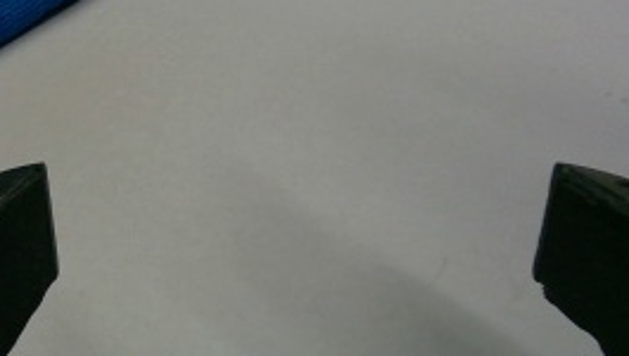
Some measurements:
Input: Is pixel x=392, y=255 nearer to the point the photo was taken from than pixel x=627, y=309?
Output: nope
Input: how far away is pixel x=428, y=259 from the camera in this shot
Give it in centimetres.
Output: 15 cm
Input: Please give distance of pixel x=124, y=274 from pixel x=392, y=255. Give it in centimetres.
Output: 8 cm
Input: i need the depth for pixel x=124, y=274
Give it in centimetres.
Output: 16 cm
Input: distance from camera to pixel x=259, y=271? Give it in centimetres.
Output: 15 cm
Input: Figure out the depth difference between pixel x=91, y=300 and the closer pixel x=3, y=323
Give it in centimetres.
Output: 8 cm
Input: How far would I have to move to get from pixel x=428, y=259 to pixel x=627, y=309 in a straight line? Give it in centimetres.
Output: 7 cm
